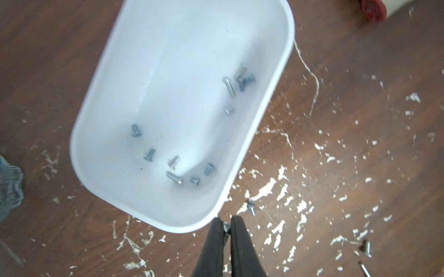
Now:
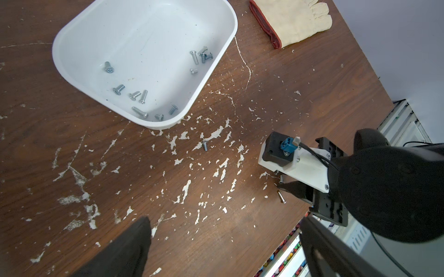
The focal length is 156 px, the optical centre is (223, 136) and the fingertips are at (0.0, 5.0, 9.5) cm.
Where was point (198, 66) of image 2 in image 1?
[235, 99]
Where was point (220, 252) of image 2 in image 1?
out of view
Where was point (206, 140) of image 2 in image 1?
[253, 200]
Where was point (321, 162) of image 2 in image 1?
out of view
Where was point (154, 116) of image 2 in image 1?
[189, 180]
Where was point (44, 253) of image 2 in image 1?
out of view
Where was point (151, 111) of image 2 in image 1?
[186, 174]
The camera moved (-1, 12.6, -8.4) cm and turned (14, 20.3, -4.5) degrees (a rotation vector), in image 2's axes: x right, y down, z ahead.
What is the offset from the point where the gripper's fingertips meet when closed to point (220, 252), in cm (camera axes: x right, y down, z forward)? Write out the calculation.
Same point in image 1: out of view, so can't triangulate
Depth ≈ 24.4 cm
Right of the camera ≈ -0.5 cm
Down from the camera ≈ 17.1 cm
Offset = (right, down, depth) - fingertips = (-0.5, 17.1, 24.4) - (0.0, 5.0, 9.5) = (-0.5, 12.1, 14.9) cm
Between the fingers? no
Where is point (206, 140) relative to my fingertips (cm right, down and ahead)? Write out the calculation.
Same point in image 1: (253, 200)
Lens distortion: small
Corrected for the turn = (253, 200) rotated by (-14, -20.3, 4.5) degrees = (190, 251)
Parallax in y = 251 - 140 = 111 px
Pixels from centre = 251 - 136 = 115 px
Depth = (focal length · move down - pixels from centre · move ahead) / parallax = (156 · 12.6 - 115 · (-8.4)) / 111 = (1965.6 - (-966)) / 111 = 2931.6 / 111 = 26.4 cm
Right of the camera = (x - centre x) · depth / focal length = (206 - 223) · 26.4 / 156 = -2.9 cm
Down from the camera = (y - centre y) · depth / focal length = (140 - 136) · 26.4 / 156 = 0.7 cm
Offset = (right, down, depth) - fingertips = (-2.9, 0.7, 26.4) - (0.0, 5.0, 9.5) = (-2.9, -4.3, 16.9) cm
Between the fingers? no
